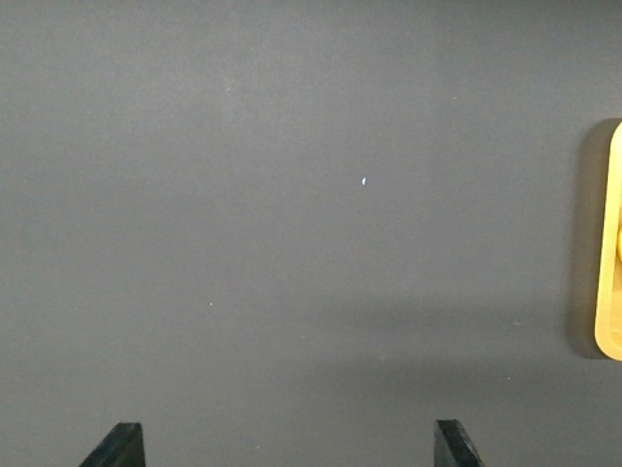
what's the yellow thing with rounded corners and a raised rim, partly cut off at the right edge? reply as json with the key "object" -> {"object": "tray"}
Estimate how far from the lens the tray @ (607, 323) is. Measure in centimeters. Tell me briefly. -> Around 51.8 centimeters.
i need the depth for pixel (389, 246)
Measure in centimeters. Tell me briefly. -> Roughly 54.7 centimeters.
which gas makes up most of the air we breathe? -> nitrogen
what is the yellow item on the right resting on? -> a plain grey surface
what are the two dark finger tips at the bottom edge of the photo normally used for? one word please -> gripping
